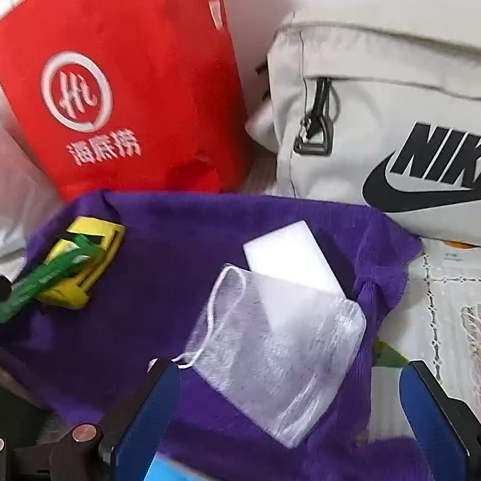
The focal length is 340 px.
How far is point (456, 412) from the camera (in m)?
0.079
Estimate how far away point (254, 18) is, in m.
0.291
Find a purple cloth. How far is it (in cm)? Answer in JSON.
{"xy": [87, 358], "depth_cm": 23.4}
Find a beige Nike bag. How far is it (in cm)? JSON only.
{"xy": [473, 132], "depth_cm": 20.4}
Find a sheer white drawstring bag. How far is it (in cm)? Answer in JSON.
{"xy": [272, 343], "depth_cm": 20.0}
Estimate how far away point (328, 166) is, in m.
0.256
